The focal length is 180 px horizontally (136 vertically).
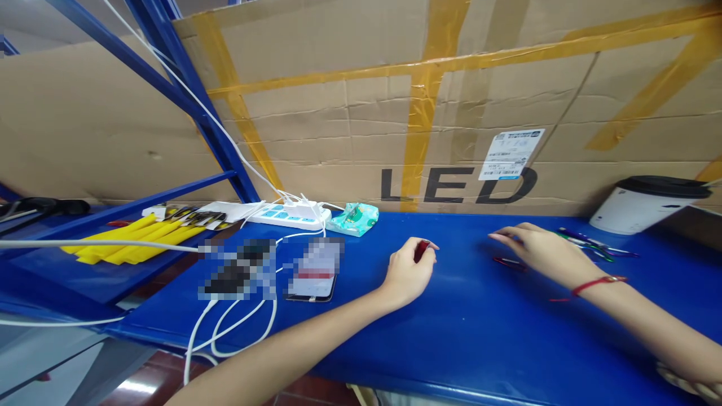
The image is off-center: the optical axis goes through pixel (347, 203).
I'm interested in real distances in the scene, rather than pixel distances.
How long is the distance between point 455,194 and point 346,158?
29.5cm

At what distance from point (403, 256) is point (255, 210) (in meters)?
0.41

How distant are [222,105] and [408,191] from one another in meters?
0.50

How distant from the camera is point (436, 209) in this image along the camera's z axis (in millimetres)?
482

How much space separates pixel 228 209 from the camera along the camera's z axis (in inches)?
20.57

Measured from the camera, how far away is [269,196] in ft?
1.80

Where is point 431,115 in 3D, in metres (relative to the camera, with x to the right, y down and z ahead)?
(0.159, -0.221, 0.335)

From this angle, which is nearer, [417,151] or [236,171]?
[417,151]

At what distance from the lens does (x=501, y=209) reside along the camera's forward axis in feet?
1.47

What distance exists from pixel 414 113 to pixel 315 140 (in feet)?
0.70

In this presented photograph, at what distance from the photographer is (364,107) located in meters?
0.34

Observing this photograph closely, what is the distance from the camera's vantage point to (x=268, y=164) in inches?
18.51

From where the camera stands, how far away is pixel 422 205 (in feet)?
1.58

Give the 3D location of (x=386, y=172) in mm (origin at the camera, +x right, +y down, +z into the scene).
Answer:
(97, -101, 435)

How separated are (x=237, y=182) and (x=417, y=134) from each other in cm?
48.2

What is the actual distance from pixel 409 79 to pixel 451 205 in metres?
0.37

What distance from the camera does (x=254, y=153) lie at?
45.0cm

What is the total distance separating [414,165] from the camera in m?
0.41

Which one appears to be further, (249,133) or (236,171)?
(236,171)

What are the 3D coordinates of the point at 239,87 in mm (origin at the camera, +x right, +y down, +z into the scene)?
(-219, -313, 362)
